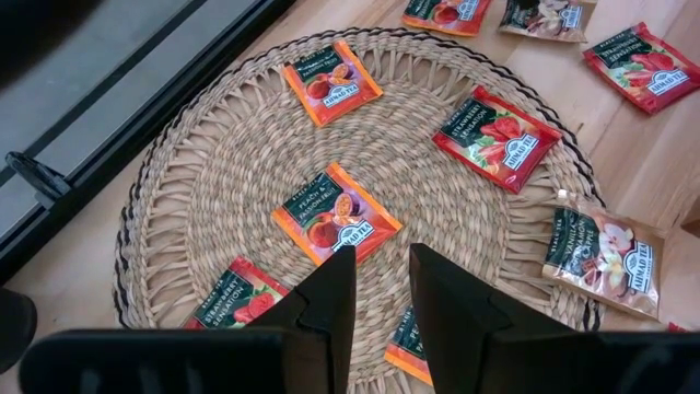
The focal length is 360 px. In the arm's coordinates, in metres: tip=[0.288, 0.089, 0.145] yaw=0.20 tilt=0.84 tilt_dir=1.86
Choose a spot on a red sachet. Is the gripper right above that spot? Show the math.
Red sachet: pixel (640, 65)
Where the gripper would land: (390, 327)
Offset right in the image ≈ 0.212 m
Offset up in the image ≈ 0.195 m
Image right, in the arm's axes = (cos(yaw), sin(yaw)) = (cos(0.20), sin(0.20)) = (0.980, 0.199)
Image up, in the arm's axes = (-sin(yaw), cos(yaw)) = (-0.199, 0.980)
Move = offset right × image right + offset up × image up = 0.212 × (0.980, 0.199) + 0.195 × (-0.199, 0.980) = (0.169, 0.233) m
Target = tip + move = (0.288, 0.089) + (0.169, 0.233) = (0.457, 0.322) m
Distance to move = √(0.169² + 0.233²) = 0.288 m
Lined up (within 0.02 m)? 0.288 ≥ 0.02, so no
